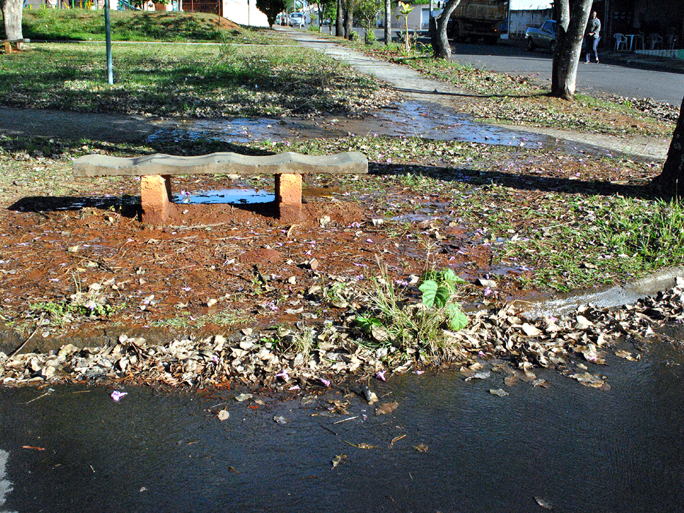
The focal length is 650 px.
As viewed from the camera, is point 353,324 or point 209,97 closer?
point 353,324

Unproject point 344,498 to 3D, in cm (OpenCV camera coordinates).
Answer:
(1, 99, 268)

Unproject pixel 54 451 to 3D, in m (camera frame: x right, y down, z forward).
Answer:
(-1.30, 0.89, 2.94)

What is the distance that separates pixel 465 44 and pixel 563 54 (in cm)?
2383

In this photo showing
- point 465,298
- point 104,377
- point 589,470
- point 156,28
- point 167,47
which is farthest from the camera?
point 156,28

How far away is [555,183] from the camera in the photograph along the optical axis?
733cm

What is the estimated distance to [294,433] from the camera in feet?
10.2

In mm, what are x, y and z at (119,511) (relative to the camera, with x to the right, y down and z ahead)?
(-883, 1015, 2579)

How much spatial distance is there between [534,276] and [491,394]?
1.53m

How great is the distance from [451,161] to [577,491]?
6025 mm

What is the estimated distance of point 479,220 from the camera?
6001mm

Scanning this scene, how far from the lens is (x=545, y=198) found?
675 centimetres

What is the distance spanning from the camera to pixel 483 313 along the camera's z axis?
423cm

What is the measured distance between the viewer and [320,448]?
3.01 metres

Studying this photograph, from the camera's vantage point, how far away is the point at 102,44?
2765 cm

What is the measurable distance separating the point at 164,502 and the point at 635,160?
7.95 metres

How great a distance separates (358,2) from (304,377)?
131ft

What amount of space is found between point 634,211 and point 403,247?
97.3 inches

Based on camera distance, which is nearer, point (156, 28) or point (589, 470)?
point (589, 470)

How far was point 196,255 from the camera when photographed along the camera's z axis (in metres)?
4.98

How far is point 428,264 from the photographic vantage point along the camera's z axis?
494 centimetres

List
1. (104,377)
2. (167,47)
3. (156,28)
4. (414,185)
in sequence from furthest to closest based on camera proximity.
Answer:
(156,28) → (167,47) → (414,185) → (104,377)

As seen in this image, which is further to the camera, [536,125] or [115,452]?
[536,125]
